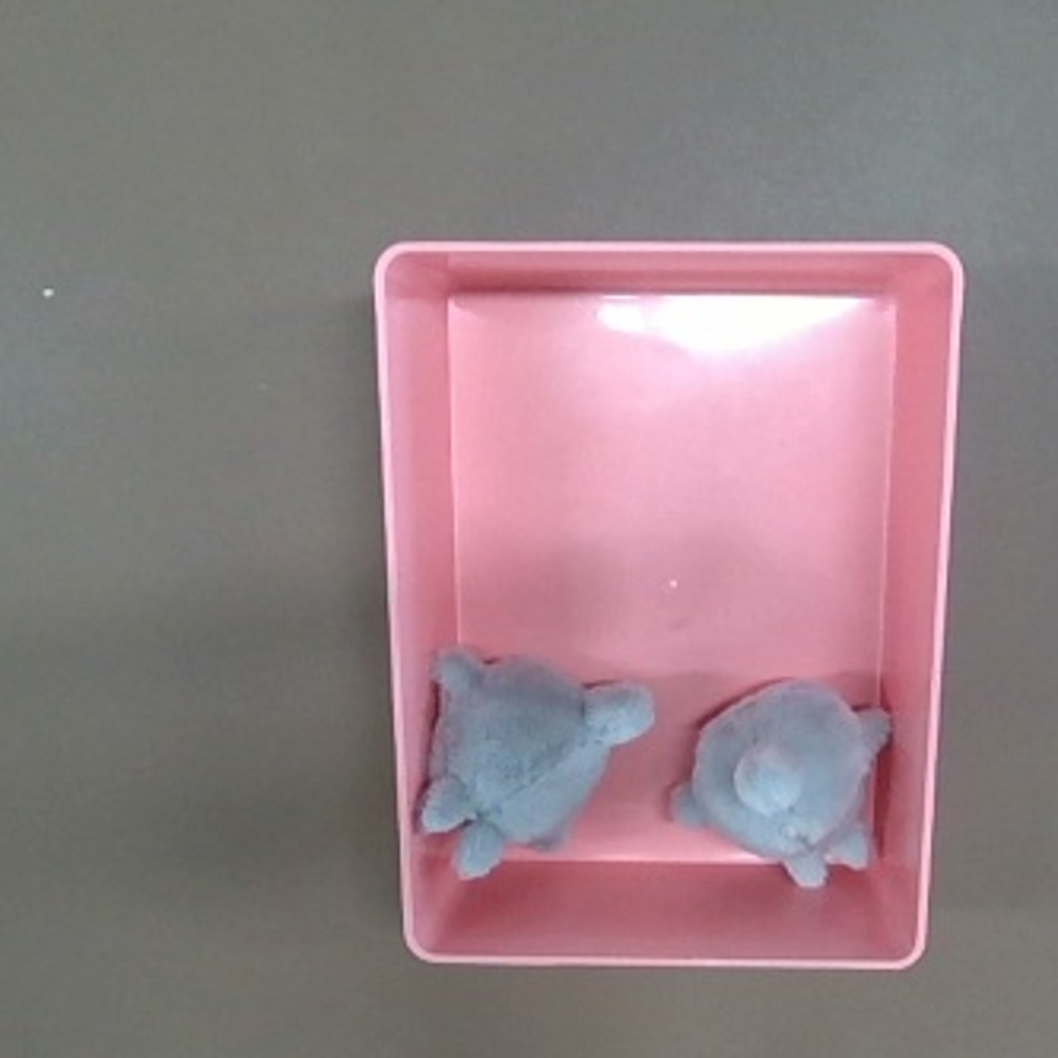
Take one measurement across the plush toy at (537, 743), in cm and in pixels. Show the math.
Real size: about 8.8 cm
Edge pixels: (524, 844), (548, 664)
Size in the image = sqrt((548 - 524)^2 + (844 - 664)^2) = 182 px
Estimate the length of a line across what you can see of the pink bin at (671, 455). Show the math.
Real size: about 32.7 cm
Edge pixels: (664, 963), (669, 245)
Size in the image = sqrt((669 - 664)^2 + (963 - 245)^2) = 718 px
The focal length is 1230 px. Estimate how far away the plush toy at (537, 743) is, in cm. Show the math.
Depth = focal length * real size / size in the image = 1230 * 8.8 / 182 = 59.5 cm
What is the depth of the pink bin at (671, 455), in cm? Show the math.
Depth = focal length * real size / size in the image = 1230 * 32.7 / 718 = 56.0 cm
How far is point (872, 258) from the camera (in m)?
0.509
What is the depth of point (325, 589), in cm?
63.8
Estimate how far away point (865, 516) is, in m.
0.623
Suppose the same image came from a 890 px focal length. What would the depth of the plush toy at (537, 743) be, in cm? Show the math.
Depth = focal length * real size / size in the image = 890 * 8.8 / 182 = 43.0 cm
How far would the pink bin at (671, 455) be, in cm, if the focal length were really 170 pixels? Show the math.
Depth = focal length * real size / size in the image = 170 * 32.7 / 718 = 7.7 cm
